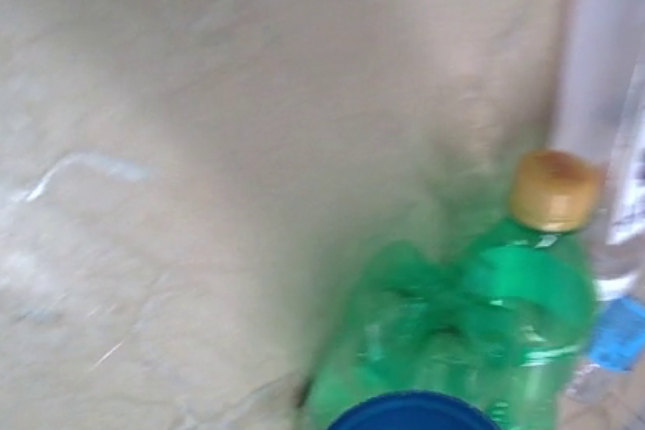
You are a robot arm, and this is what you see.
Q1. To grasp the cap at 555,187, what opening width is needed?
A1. Maybe 1.2 inches.

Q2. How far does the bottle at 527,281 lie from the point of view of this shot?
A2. Roughly 9.0 inches from the viewpoint.

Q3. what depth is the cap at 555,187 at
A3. Maybe 8.3 inches.

